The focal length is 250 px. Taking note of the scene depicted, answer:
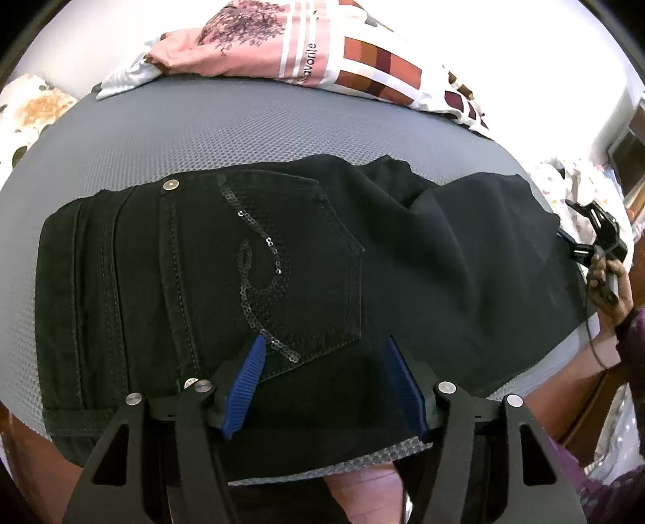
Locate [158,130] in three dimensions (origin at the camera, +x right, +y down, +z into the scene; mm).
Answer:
(-197, -170, 211)

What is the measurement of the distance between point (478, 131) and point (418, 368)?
672 millimetres

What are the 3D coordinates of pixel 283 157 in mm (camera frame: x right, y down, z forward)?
(-40, -113, 224)

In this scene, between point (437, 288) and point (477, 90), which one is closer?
point (437, 288)

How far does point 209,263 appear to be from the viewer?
0.121 m

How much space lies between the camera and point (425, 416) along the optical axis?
2.50 inches

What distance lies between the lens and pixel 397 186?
0.657 ft

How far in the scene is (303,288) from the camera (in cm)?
13.9

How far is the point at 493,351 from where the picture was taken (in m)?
0.157

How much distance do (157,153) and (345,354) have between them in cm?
25.6

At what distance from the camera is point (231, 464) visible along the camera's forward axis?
0.281 feet

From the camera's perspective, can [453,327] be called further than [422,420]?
Yes

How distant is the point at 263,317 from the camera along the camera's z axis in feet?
0.411

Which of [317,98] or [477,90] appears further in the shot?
[477,90]

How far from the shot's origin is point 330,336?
133 millimetres

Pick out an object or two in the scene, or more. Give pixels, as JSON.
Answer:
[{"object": "floral fabric", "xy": [28, 108]}, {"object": "grey mesh mat", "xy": [226, 129]}]

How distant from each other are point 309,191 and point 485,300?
16.6 cm

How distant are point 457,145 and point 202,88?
469mm
